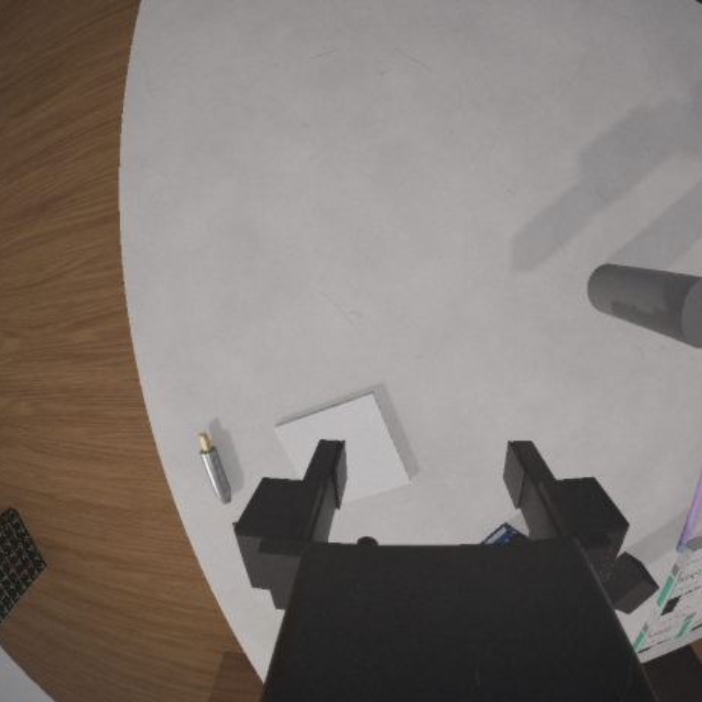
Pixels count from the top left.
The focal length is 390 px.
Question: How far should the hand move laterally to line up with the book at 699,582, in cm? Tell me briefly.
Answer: Roughly 28.5 cm right for the book at 699,582.

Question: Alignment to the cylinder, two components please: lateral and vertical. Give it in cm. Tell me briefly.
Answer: Approximately 9.4 cm right and 6.4 cm up.

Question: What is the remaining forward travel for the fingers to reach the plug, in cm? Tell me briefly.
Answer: 5.1 cm ahead.

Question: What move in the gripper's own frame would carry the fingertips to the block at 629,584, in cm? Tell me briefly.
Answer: I'd say 16.3 cm right, 14.9 cm down and 4.2 cm forward.

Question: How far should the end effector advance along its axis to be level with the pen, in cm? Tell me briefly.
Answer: Roughly 6.8 cm.

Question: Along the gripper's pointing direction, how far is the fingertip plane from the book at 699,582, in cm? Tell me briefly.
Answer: Roughly 6.3 cm.

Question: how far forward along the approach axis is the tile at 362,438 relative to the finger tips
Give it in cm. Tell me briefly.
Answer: Around 6.0 cm forward.

